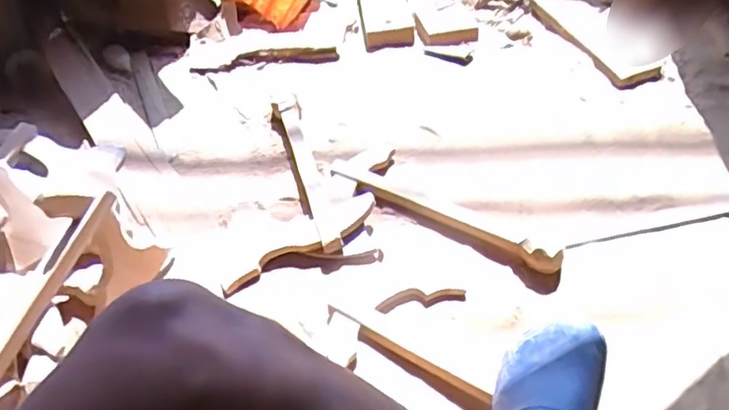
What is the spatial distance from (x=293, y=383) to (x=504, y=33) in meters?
1.006

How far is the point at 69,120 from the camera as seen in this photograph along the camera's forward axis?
1.042 meters

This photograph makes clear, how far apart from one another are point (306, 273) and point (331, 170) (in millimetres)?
192

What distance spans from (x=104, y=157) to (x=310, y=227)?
381mm

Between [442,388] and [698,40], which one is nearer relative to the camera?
[442,388]

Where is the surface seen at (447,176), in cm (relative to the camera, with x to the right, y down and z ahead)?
(13.2, -4.5, 97.3)

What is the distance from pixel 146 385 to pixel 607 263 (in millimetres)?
704

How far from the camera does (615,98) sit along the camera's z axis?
1.056m

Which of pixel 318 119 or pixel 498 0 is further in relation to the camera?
pixel 498 0

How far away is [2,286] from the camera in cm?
71.7

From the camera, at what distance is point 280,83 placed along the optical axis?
110.8cm

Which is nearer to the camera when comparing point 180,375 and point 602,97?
point 180,375

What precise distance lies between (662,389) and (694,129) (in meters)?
0.480

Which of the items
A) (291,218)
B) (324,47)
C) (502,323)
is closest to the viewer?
(502,323)

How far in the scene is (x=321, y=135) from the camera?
105.4 cm

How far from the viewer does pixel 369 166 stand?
3.224 feet

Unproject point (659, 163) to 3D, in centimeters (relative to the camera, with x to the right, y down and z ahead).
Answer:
(48.0, -6.7, 99.1)

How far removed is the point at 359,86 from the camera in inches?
44.25

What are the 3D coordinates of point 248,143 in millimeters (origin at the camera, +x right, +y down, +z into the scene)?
(-210, -112, 1104)

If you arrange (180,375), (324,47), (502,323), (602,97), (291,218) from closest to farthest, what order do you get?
(180,375) → (502,323) → (291,218) → (602,97) → (324,47)

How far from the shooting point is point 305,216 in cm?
90.6

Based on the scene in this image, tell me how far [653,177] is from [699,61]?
0.291 meters

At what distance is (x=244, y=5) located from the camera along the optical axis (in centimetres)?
124.5
